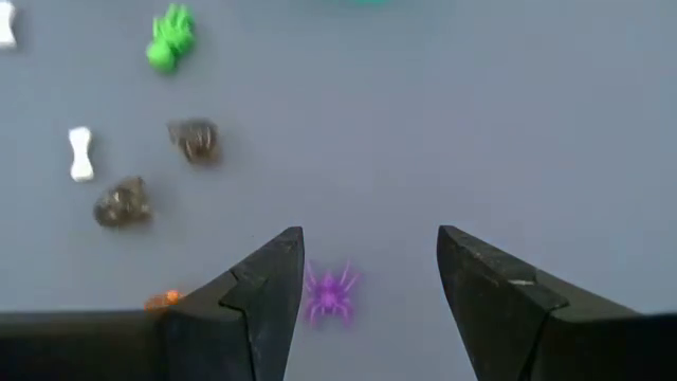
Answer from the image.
[request] I need to center on the purple spider located at (330, 293). Shift left or right?
Options: left | right
[reply] left
[request] What's the depth to the purple spider located at (330, 293)?
Options: 10.1 centimeters | 15.5 centimeters
[reply] 15.5 centimeters
